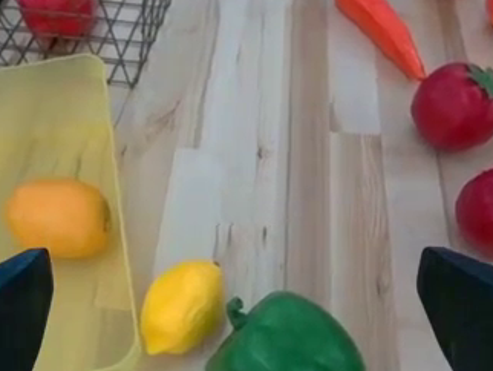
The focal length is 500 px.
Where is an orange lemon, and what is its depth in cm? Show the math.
Position in the image: (58, 218)
Edges: (6, 219), (111, 219)
Size in the image = 111 - 6 = 105 px
Real size: about 7.3 cm
Depth = focal length * real size / size in the image = 500 * 7.3 / 105 = 34.8 cm
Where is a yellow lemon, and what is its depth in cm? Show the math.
Position in the image: (184, 307)
Edges: (182, 262), (182, 354)
Size in the image = 354 - 262 = 92 px
Real size: about 5.8 cm
Depth = focal length * real size / size in the image = 500 * 5.8 / 92 = 31.5 cm
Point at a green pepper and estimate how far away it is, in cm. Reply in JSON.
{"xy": [285, 364], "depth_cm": 26.4}
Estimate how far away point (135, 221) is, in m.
0.397
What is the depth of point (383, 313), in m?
0.345
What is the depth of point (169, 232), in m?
0.390
